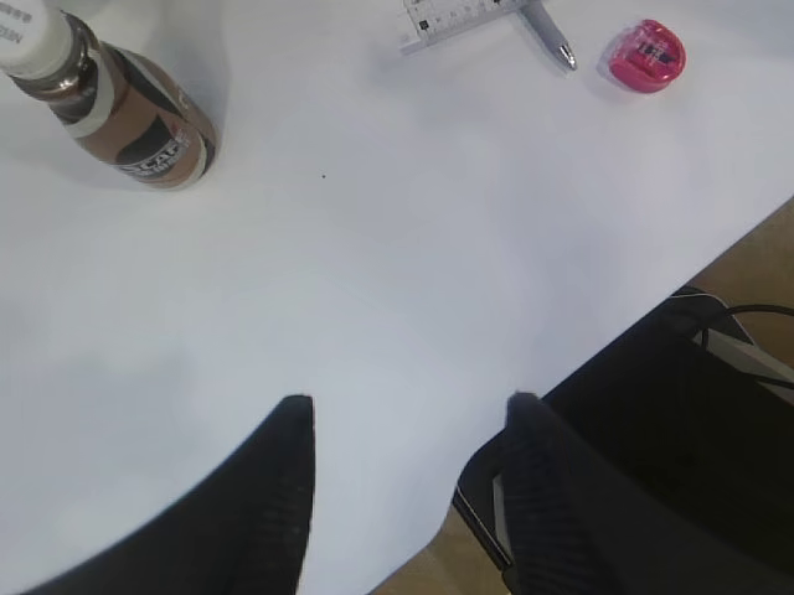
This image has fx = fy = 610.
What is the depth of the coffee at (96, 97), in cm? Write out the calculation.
Physical size ≈ 4.8 cm
Endpoints: (73, 138), (124, 50)
Size in pixels = sqrt((124 - 73)^2 + (138 - 50)^2) = 102 px
Distance from the camera = focal length * physical size / size in pixels = 610 * 4.8 / 102 = 28.7 cm
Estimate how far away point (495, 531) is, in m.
0.93
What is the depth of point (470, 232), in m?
0.39
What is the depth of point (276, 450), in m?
0.09
